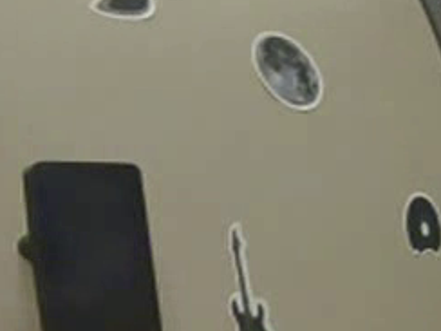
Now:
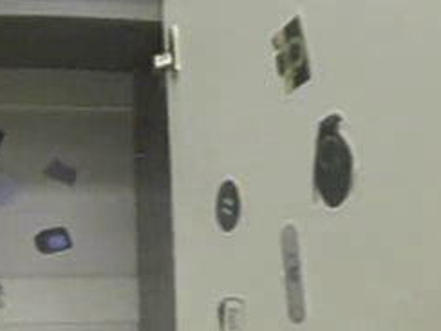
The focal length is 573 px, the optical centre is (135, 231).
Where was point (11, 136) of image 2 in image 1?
hidden
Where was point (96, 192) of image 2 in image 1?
hidden
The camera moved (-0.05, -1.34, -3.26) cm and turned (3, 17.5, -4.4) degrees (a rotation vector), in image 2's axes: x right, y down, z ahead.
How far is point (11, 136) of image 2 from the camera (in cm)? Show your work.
Same point in image 1: hidden, so can't triangulate
Depth ≈ 78.6 cm
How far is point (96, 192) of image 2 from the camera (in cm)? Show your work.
Same point in image 1: hidden, so can't triangulate
Depth ≈ 79.8 cm
